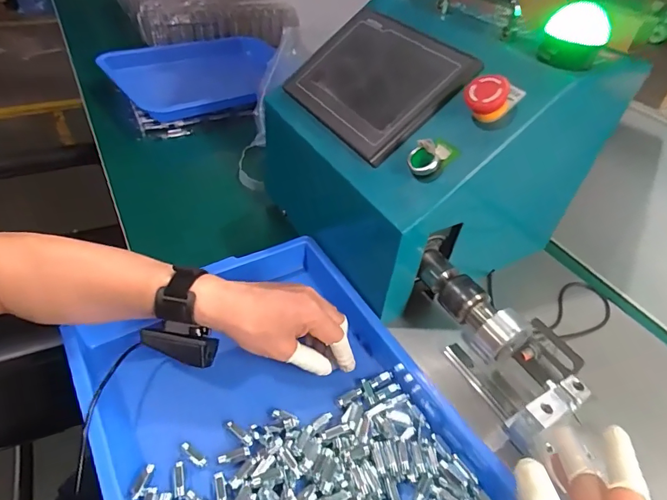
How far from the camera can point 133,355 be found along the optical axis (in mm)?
437

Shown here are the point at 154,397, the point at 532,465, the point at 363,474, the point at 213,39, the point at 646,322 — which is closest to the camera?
the point at 532,465

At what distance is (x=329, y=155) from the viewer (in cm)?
46.6

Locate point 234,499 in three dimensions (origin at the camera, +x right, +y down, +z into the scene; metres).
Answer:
(-0.084, 0.211, 0.357)

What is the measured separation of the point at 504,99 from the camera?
372 mm

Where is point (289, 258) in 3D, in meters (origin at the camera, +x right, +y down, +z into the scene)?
(-0.057, 0.012, 0.545)

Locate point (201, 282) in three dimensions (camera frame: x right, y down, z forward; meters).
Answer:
(-0.123, 0.031, 0.395)

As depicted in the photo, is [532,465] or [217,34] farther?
[217,34]

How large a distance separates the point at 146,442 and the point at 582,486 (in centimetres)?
34.9

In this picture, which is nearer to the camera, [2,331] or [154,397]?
[154,397]

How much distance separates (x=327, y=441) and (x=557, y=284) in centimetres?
36.2

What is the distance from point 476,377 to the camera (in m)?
0.426

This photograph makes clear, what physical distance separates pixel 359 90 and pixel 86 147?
730mm

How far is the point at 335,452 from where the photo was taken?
1.241 feet

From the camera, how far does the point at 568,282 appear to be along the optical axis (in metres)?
0.553

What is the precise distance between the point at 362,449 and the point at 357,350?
0.116 m

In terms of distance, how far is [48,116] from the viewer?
7.372 feet

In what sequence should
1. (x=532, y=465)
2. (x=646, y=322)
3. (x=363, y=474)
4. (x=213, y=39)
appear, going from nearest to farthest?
(x=532, y=465)
(x=363, y=474)
(x=646, y=322)
(x=213, y=39)

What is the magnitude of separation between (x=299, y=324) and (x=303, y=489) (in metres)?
0.141

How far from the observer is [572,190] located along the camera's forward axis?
20.95 inches

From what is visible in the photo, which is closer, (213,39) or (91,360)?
(91,360)

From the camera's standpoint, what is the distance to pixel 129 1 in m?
1.144

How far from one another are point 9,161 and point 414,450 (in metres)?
0.961
